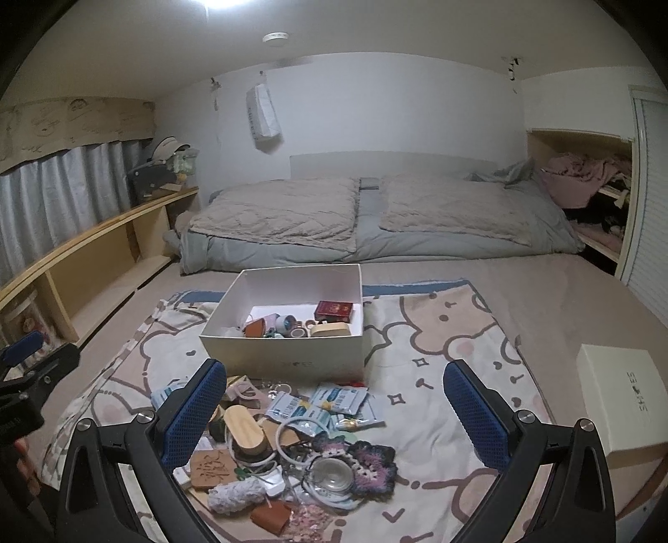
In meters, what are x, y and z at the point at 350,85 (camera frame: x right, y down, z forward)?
(0.070, -1.014, 1.002)

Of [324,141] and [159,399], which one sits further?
[324,141]

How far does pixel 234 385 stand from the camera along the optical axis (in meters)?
0.39

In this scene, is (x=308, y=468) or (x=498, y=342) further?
(x=498, y=342)

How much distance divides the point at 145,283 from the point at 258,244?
0.53m

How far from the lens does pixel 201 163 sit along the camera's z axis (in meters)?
1.19

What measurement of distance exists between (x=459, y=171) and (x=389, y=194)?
50.6 centimetres

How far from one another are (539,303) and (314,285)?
2.233 feet

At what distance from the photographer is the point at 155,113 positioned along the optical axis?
39.58 inches

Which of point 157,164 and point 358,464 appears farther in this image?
point 157,164

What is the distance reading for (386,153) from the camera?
1.17m

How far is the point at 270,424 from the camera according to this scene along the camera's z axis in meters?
0.34

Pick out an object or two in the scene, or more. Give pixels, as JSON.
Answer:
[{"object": "ceiling glare", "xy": [221, 3]}]

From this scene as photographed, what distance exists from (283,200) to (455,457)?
3.523 feet

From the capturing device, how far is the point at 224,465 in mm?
285

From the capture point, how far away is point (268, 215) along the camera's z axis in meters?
0.99

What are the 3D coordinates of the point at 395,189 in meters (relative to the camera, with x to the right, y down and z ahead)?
(0.255, -0.421, 1.041)

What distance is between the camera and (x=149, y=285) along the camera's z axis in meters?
0.86
